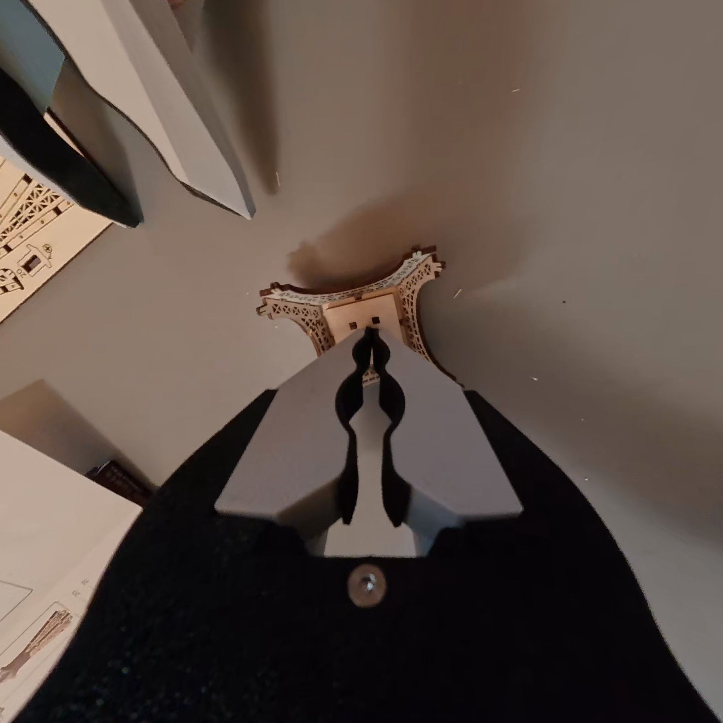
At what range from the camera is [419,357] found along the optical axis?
11.2cm

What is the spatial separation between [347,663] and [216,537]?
0.032 meters

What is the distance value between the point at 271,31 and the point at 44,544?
0.900 ft

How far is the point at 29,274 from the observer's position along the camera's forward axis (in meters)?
0.162

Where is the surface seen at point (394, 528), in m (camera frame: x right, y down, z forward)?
(0.024, 0.121, 0.229)

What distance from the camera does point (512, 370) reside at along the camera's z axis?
17.3 cm

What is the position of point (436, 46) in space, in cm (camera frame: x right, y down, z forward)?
(2.8, -11.7, 12.0)

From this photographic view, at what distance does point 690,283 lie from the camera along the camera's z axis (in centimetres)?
15.0

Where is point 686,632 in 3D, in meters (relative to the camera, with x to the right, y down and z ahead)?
(0.281, 0.234, 0.267)

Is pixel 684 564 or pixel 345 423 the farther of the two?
pixel 684 564

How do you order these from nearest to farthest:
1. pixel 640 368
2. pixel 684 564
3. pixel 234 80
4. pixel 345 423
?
pixel 345 423
pixel 234 80
pixel 640 368
pixel 684 564

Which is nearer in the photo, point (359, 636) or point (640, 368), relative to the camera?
point (359, 636)

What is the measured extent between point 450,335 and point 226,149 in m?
0.122

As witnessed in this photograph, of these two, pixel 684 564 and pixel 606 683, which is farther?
pixel 684 564

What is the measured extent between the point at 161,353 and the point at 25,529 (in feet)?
0.395

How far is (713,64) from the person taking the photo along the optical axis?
0.117m

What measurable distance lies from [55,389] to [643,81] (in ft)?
1.043

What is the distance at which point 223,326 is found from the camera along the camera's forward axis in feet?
0.562

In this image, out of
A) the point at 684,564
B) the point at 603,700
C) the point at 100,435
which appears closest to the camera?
the point at 603,700

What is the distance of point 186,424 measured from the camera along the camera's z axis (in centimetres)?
19.8

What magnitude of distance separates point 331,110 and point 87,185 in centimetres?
9.8

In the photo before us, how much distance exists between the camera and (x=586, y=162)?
132mm

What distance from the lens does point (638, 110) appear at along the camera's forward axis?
0.408 ft
